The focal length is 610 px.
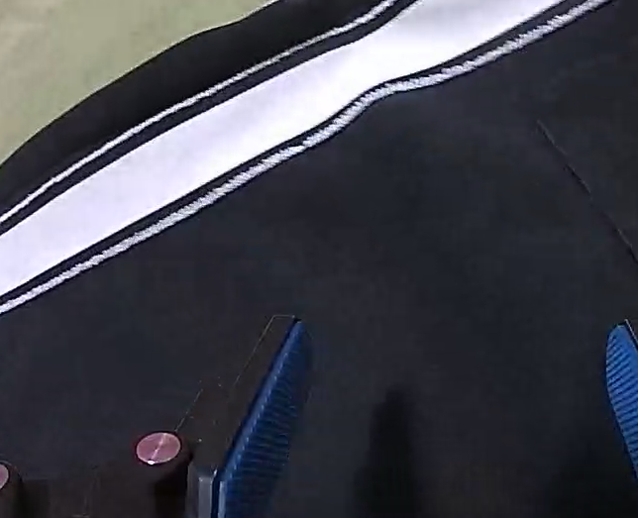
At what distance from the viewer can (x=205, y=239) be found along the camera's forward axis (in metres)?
0.217

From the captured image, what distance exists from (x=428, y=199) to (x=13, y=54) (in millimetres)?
486

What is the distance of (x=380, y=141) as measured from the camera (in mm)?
196

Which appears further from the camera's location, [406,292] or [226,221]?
[226,221]

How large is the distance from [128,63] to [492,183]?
277mm

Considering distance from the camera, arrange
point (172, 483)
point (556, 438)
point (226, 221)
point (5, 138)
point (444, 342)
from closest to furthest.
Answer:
point (172, 483)
point (556, 438)
point (444, 342)
point (226, 221)
point (5, 138)

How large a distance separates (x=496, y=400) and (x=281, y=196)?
0.099 metres

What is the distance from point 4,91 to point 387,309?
0.446 meters

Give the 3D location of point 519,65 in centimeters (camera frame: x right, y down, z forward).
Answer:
(6.2, -6.1, 17.7)

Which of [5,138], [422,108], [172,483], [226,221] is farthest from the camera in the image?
[5,138]

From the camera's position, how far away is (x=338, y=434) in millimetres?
172

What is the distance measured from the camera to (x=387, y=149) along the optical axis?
194mm

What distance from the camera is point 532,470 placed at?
0.144 metres

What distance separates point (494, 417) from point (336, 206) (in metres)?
0.084

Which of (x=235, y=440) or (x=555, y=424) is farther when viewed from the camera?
(x=555, y=424)

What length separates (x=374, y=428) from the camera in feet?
0.553

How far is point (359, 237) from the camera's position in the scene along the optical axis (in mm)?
190

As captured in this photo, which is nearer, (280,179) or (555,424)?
(555,424)

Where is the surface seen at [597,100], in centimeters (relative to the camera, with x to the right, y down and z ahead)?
(8.2, -4.7, 16.4)

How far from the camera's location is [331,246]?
0.193 metres

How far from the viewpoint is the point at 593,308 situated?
149 mm

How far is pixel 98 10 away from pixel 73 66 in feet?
0.192

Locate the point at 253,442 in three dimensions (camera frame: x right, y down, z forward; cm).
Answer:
(-1.1, 2.9, 9.3)
